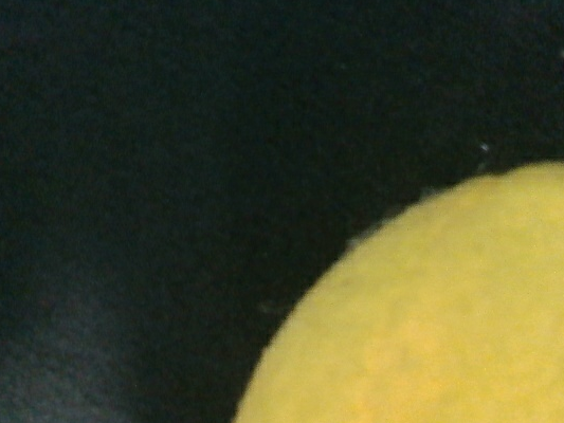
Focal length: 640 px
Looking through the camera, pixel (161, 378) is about 10.2 centimeters away.
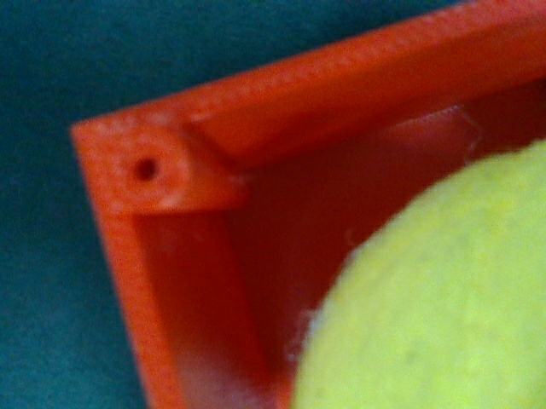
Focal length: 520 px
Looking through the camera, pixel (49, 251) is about 13.6 centimeters away.
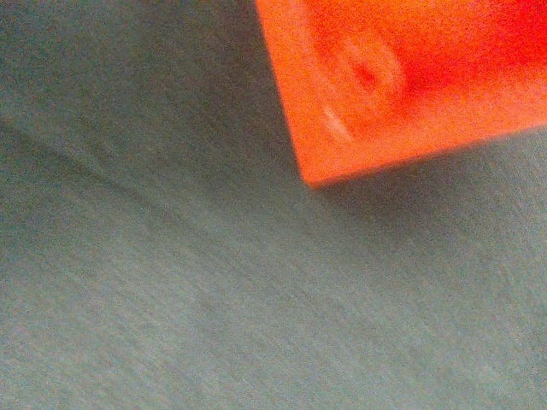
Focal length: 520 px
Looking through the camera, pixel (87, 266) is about 15.2 centimeters away.
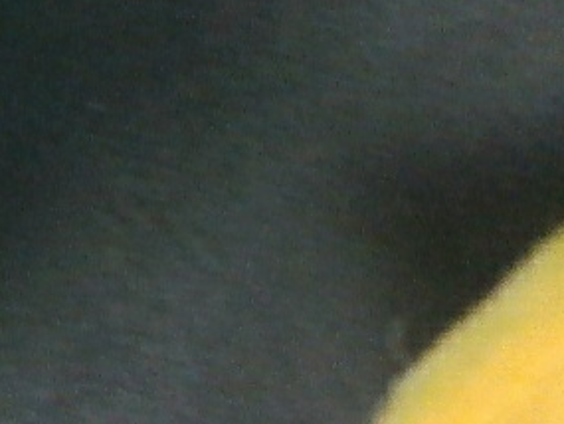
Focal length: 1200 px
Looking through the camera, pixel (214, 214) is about 22.2 centimeters away.
